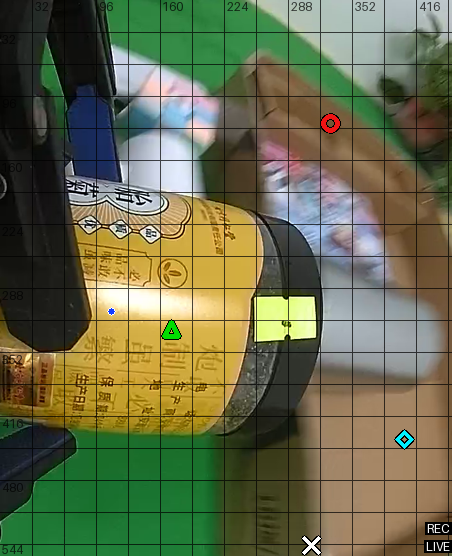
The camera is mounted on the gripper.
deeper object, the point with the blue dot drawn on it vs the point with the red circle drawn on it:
The point with the red circle drawn on it
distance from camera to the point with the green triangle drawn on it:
10.2cm
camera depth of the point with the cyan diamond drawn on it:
33.4cm
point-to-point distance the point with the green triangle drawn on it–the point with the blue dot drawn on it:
1.7cm
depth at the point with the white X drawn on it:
14.1cm
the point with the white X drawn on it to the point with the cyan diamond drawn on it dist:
24.2cm
